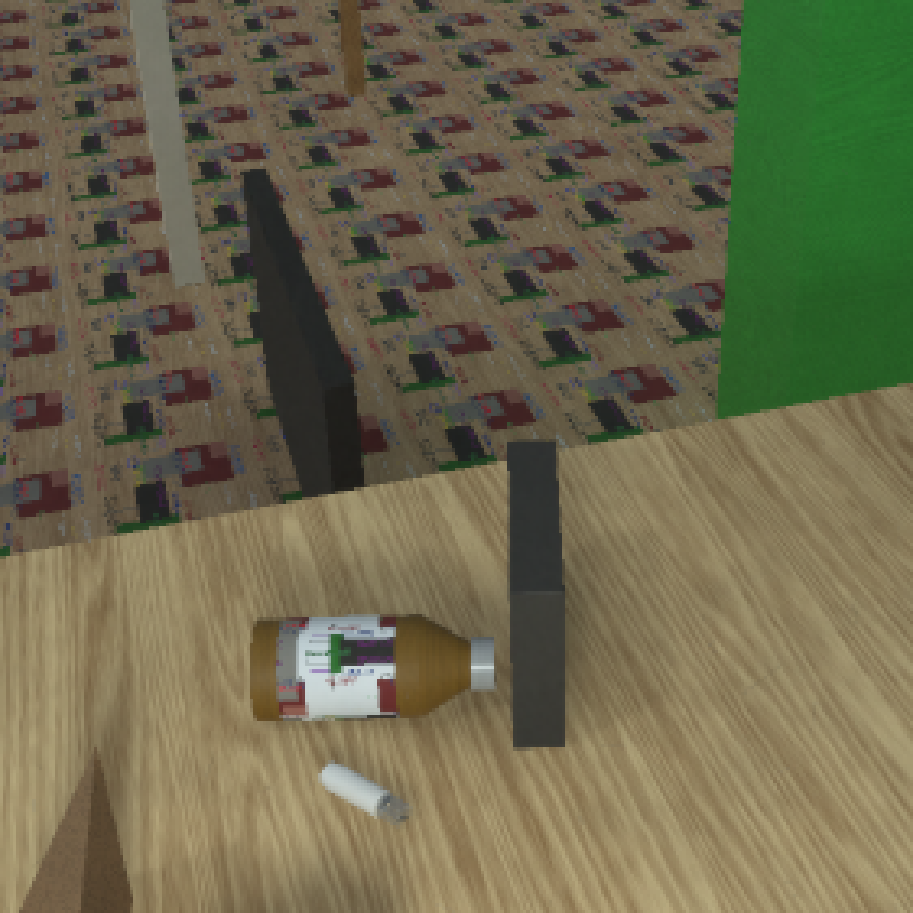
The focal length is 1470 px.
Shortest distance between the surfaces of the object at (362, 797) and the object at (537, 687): 73 mm
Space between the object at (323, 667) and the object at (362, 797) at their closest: 29 mm
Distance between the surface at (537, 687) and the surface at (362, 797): 110 mm
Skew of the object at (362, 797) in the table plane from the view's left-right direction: 37 deg
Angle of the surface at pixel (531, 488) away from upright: 90 deg
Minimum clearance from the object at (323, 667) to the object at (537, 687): 10 mm
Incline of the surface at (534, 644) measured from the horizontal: 90 deg
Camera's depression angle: 35 deg
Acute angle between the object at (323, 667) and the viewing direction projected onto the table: 88 deg
